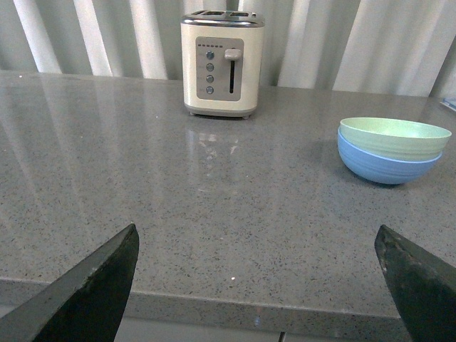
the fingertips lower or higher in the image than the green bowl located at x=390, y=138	Lower
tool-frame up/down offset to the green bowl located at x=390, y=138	Down by 0.062m
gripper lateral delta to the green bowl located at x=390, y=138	Right by 0.186m
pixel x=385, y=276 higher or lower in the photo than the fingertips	Lower
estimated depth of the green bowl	0.338m
